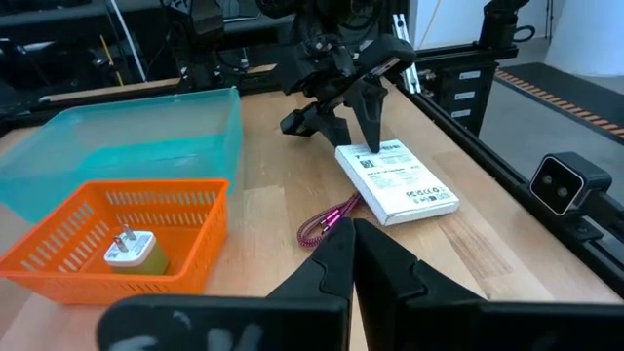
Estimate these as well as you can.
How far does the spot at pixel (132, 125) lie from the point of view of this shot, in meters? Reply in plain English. The camera is separated from the spot at pixel (132, 125) by 0.471 m.
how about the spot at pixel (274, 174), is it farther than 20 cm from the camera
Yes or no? Yes
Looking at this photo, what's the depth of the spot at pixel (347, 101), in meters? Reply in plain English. Relative to the camera, the spot at pixel (347, 101) sits at a depth of 0.370 m.
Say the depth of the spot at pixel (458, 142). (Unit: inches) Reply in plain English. Seen from the camera, the spot at pixel (458, 142) lies at a depth of 16.9 in.
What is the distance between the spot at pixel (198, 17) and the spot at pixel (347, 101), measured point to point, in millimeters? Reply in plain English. From the spot at pixel (198, 17) to the spot at pixel (347, 101) it is 329 mm.
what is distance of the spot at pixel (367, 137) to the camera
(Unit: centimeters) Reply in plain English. From where the picture was taken, the spot at pixel (367, 137) is about 35.6 cm away.
